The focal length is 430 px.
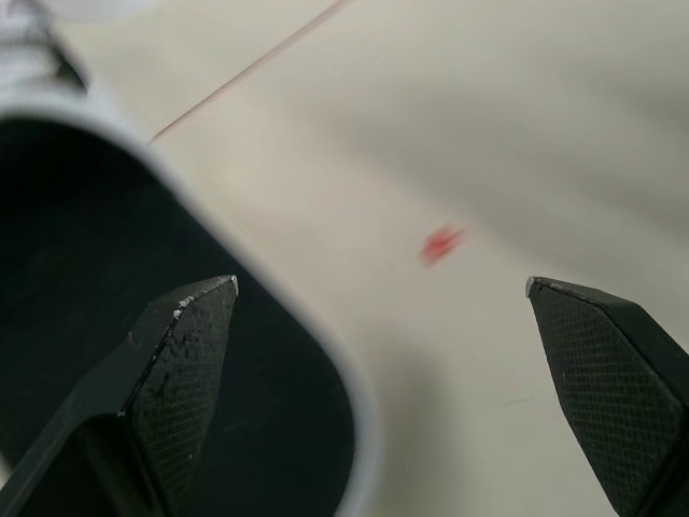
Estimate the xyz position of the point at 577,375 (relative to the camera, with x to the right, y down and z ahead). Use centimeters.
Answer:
(4.4, 2.2, 7.9)

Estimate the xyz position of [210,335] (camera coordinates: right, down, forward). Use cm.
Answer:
(-2.6, 1.5, 8.2)

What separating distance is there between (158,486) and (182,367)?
0.68 inches

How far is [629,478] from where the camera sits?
6.4 centimetres

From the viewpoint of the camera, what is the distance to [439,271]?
0.154 m

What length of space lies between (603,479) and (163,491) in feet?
0.238

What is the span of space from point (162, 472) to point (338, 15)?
0.826ft

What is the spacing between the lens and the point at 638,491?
0.062 meters

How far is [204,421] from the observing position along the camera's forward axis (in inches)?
3.11

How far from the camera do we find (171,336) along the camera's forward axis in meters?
0.065

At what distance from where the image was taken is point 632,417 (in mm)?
64

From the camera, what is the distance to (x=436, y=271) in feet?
0.508

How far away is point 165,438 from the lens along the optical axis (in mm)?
63

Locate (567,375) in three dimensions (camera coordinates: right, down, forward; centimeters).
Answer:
(4.4, 2.3, 8.3)

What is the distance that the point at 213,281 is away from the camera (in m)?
0.091

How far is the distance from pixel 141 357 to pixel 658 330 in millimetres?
80

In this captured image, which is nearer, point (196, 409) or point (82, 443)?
point (82, 443)

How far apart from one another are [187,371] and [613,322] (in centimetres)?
7.1

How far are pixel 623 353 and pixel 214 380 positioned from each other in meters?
0.073
